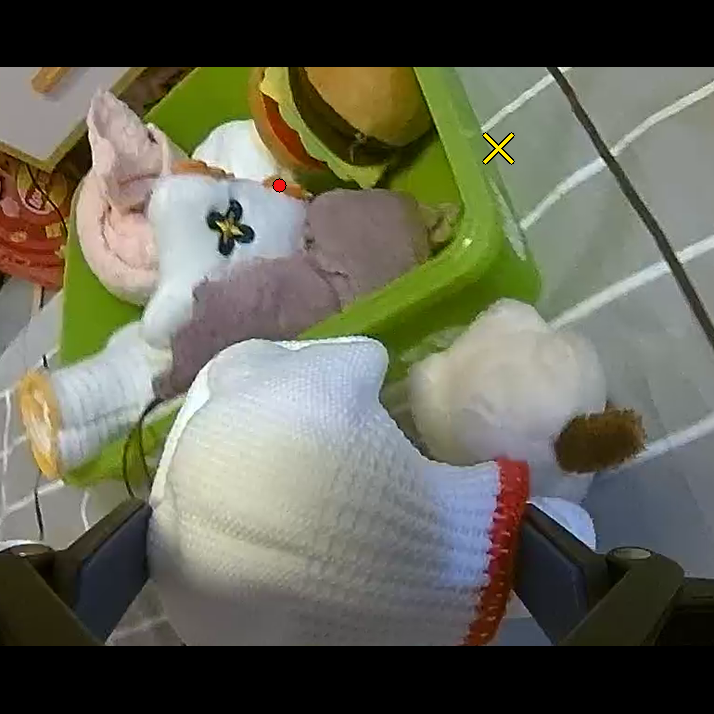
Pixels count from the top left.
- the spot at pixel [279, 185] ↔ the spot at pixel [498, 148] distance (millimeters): 98
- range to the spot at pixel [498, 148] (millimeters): 294
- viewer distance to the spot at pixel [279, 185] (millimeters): 286
